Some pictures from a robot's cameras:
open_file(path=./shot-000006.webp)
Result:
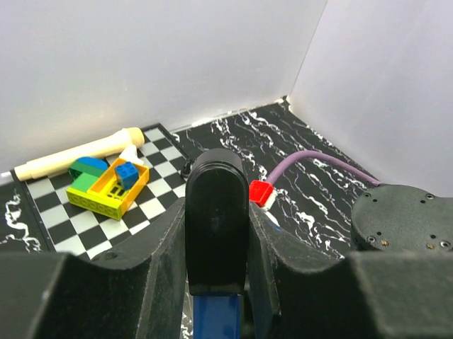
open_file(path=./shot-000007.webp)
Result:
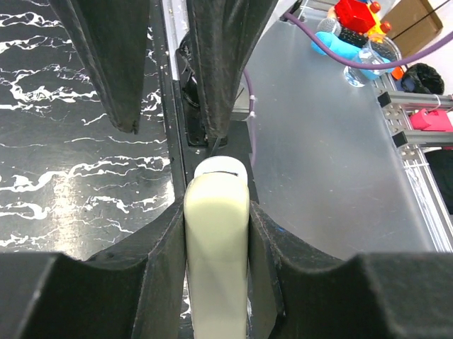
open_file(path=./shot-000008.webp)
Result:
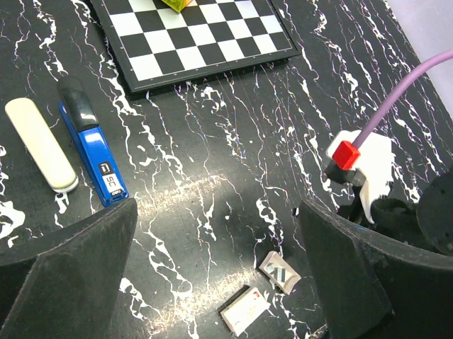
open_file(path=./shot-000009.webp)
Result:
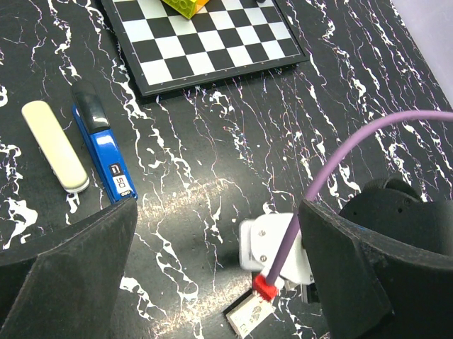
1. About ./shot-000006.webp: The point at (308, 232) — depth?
54.8 cm
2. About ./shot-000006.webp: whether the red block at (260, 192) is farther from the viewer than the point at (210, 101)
no
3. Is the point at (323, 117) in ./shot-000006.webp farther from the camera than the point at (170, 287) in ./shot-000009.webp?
yes
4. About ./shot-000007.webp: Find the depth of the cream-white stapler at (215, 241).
11.8 cm
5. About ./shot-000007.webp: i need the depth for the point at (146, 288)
6.2 cm
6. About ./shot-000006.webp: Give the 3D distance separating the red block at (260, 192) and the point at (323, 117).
68.7 cm
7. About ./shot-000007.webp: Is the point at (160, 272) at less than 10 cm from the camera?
yes
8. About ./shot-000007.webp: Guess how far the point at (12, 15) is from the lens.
43.5 cm
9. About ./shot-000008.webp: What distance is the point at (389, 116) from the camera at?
57.9 cm
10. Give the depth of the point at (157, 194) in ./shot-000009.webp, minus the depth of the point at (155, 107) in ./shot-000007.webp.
-10.1 cm
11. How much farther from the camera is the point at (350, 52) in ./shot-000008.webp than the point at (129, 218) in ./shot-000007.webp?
20.3 cm
